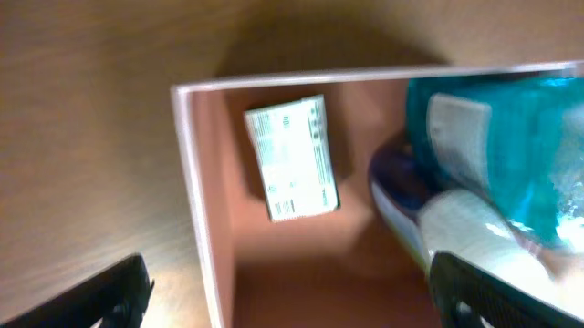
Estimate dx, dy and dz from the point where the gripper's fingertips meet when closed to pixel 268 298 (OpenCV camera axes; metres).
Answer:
(-0.021, 0.084, 0.165)

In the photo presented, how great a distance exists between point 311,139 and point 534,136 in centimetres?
12.3

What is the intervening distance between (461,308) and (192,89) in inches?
5.20

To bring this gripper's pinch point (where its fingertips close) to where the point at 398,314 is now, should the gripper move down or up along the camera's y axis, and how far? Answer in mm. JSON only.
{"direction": "down", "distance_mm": 87}

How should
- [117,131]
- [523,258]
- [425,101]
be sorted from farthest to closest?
[117,131] → [425,101] → [523,258]

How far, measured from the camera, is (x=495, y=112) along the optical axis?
139 millimetres

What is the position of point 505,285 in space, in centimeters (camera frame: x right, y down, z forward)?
(5.0, 2.9, 7.0)

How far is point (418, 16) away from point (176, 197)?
0.773 feet

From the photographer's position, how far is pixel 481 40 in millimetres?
227

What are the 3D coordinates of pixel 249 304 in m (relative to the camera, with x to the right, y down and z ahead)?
(-0.038, 0.121, 0.254)

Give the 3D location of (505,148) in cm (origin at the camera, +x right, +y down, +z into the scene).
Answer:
(9.9, -0.8, 13.7)

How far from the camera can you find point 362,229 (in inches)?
10.54

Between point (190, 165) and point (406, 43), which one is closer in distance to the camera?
point (190, 165)

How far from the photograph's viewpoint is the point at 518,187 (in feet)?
0.442

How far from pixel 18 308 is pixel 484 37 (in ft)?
1.502

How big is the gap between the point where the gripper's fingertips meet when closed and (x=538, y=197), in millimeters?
116

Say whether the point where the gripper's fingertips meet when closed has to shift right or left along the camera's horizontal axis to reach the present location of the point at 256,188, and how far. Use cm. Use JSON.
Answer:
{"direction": "left", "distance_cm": 3.0}

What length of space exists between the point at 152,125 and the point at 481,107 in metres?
0.217

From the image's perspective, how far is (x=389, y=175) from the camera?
0.227 m

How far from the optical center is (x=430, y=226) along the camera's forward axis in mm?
158

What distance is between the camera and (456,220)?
152 mm

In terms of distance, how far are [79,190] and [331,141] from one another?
8.16 inches

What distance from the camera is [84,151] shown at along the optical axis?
22.8cm

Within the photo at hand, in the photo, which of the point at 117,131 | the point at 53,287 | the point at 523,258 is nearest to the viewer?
the point at 523,258

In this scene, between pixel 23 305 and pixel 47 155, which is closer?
pixel 47 155

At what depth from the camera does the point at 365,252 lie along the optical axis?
0.275m
